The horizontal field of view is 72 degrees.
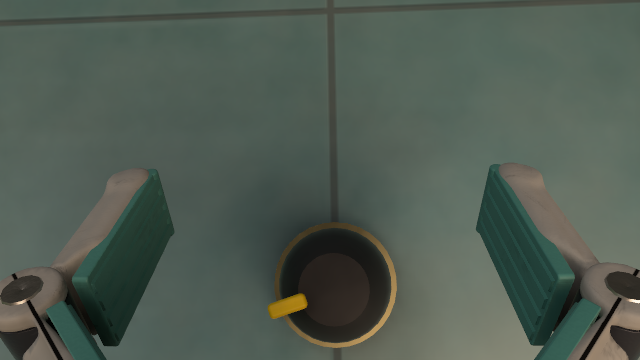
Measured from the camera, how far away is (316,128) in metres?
0.207

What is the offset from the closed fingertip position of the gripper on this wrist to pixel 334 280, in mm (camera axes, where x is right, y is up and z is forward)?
(4, -28, 13)

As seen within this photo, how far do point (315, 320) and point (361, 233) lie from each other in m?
0.054

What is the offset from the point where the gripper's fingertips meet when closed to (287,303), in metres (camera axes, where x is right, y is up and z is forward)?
(-0.011, -0.035, 0.007)

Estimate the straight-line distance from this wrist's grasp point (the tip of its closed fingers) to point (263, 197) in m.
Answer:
0.071

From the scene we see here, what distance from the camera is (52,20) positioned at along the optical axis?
0.223 metres

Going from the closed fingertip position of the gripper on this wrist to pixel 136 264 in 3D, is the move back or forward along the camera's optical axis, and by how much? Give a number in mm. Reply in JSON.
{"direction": "back", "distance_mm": 20}

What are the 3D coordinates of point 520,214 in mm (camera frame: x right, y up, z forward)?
(49, -8, 109)

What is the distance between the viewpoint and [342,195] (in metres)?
0.201

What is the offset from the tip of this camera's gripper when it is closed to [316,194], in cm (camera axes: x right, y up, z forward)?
(-0.2, -0.1, 6.5)

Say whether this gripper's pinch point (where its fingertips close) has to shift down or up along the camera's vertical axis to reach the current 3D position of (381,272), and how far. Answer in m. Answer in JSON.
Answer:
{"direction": "down", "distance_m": 0.027}

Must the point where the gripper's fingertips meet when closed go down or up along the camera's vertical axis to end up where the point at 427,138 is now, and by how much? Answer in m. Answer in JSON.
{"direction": "up", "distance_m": 0.024}

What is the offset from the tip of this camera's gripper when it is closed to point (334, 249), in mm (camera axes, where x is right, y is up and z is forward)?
(4, -19, 16)

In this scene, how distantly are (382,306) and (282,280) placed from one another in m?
0.037

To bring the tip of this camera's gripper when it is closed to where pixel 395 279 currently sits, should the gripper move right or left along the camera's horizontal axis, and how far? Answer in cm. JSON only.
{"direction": "right", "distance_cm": 3.1}

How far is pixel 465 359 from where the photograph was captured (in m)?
0.186

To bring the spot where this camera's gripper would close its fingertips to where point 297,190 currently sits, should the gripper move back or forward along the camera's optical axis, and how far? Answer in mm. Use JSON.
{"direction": "forward", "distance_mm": 66}

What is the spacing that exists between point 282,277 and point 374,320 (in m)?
0.038

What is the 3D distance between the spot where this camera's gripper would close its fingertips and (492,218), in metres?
0.050

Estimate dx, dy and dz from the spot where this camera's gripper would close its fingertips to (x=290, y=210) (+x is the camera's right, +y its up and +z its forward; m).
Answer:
(-0.014, -0.008, 0.064)
